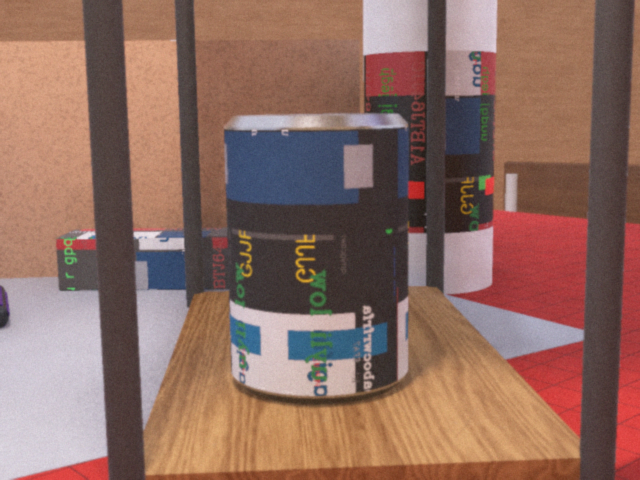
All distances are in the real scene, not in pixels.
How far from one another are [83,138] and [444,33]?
273mm

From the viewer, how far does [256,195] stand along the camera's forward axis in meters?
0.32

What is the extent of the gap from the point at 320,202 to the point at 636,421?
150 millimetres

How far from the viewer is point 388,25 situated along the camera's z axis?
1.782 ft

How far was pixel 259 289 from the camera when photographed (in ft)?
1.07

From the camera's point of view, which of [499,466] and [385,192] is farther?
[385,192]

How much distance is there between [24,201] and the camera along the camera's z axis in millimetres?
624

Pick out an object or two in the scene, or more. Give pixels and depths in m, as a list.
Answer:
- can (318, 254): 0.317 m

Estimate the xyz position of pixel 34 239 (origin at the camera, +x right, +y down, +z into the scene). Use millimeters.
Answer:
(-209, 0, 629)

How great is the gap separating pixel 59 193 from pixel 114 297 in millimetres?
397

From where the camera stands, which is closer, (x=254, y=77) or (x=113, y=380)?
(x=113, y=380)

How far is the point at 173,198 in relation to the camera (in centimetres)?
63.5

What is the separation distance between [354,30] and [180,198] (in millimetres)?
2891

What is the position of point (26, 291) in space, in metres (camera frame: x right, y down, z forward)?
(-0.200, 0.035, 0.586)

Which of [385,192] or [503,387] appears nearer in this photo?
[385,192]

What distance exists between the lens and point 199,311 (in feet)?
1.59

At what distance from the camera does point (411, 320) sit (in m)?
0.46

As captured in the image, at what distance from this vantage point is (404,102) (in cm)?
54.4
